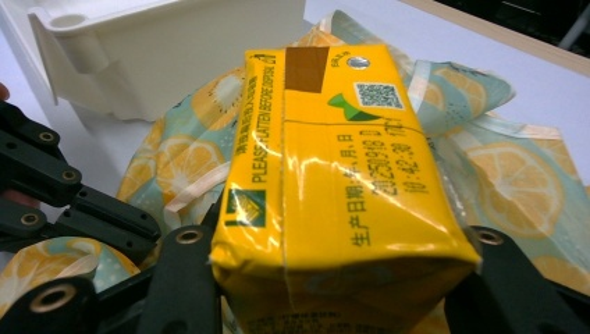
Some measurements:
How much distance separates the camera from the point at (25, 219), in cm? Approximately 11.3cm
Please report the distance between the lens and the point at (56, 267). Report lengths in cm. Approximately 9.2cm
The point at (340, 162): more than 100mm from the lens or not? No
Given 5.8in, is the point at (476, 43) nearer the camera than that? No
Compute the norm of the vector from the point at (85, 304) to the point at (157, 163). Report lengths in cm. Approximately 9.3cm
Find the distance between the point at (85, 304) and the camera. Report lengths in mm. Approximately 58mm
